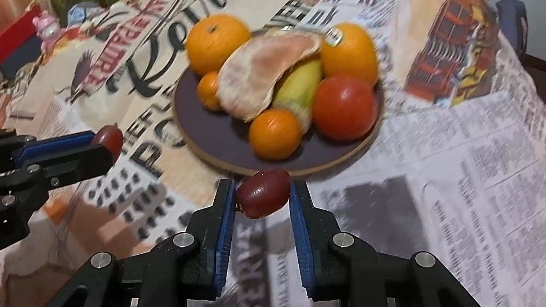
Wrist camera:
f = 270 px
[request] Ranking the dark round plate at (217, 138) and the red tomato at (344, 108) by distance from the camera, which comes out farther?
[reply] the dark round plate
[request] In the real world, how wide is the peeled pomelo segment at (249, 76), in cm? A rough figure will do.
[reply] approximately 4 centimetres
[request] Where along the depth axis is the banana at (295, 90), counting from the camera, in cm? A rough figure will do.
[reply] approximately 21 centimetres
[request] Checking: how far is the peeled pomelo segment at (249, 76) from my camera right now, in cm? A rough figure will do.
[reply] approximately 20 centimetres
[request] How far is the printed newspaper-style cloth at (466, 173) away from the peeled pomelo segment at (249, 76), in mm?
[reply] approximately 197 millimetres
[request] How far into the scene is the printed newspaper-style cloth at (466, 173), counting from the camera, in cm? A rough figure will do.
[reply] approximately 18 centimetres
